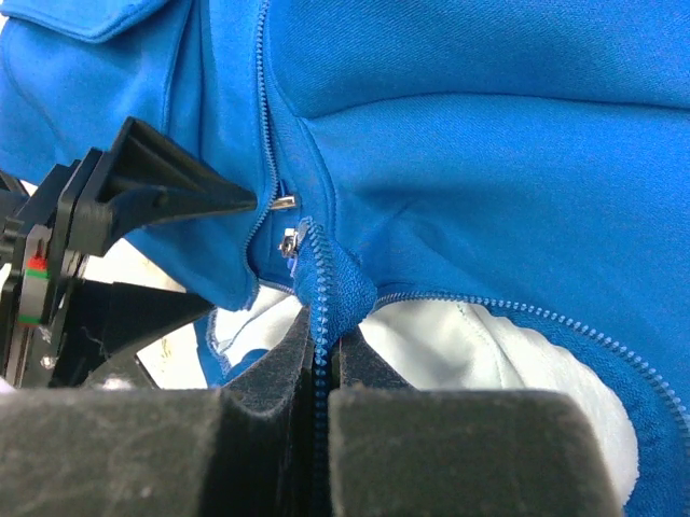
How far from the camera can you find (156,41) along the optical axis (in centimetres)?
21.6

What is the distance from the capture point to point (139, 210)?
6.86 inches

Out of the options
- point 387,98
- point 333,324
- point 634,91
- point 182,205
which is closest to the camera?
point 333,324

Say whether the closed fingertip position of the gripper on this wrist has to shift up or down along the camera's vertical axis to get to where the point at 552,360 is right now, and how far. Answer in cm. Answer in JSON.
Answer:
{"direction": "down", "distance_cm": 3.1}

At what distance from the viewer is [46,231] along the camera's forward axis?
0.157 meters

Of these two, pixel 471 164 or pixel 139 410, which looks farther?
pixel 471 164

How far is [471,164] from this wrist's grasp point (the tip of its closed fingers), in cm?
8.6

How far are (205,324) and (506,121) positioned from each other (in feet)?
0.764

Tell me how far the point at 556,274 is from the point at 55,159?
1.189ft

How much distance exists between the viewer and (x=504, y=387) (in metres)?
0.227

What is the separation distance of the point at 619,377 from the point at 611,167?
101 millimetres

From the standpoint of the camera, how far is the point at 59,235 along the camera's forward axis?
0.146 metres

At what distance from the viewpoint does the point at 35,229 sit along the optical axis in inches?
6.08

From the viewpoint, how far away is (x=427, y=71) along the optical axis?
150mm

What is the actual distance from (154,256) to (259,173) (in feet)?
0.411

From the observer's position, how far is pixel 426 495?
1.12 inches

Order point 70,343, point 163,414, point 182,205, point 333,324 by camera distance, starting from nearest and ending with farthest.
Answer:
point 163,414
point 333,324
point 182,205
point 70,343

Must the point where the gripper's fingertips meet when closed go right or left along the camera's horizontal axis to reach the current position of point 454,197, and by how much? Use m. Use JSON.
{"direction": "right", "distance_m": 0.054}

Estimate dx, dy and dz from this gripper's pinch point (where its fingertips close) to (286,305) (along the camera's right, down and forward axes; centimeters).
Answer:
(-3.4, 0.8, 11.9)

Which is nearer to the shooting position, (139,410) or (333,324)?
(139,410)

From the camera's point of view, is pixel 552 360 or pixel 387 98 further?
pixel 552 360

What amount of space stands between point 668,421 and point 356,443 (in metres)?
0.223

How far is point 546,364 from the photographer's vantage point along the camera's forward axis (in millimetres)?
216

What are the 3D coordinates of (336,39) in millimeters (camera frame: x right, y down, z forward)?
(-4, -81, 153)

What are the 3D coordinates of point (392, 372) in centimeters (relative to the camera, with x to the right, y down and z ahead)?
(0.9, 2.3, 8.8)

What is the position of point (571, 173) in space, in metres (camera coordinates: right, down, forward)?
(0.087, -0.034, 0.164)

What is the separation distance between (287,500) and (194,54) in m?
0.223
